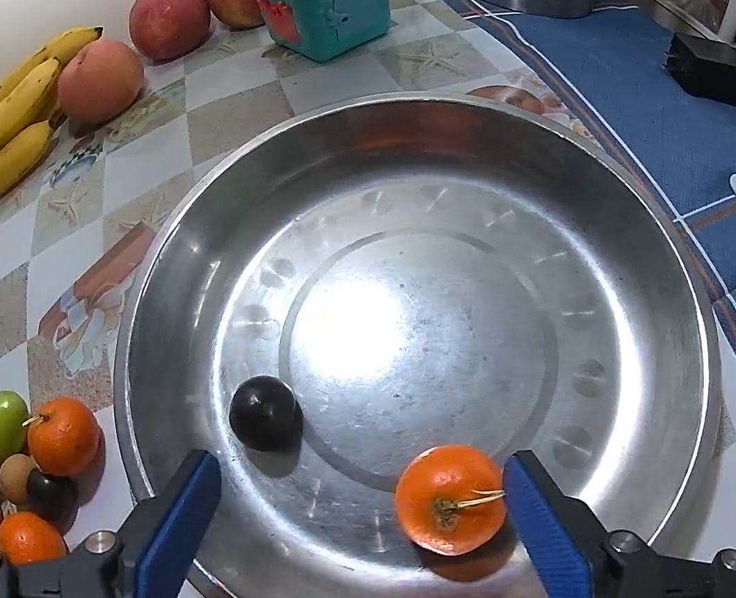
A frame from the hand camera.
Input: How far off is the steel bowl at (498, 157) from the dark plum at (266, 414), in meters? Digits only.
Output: 0.154
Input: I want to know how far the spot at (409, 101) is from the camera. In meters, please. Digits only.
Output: 0.188
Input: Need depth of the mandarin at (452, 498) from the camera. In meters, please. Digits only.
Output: 0.116
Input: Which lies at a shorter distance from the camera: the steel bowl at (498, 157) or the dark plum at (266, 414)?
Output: dark plum
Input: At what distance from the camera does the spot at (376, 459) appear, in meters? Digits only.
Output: 0.153
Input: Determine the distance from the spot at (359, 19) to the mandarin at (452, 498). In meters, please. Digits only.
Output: 0.285
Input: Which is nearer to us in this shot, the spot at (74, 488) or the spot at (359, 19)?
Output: spot at (74, 488)
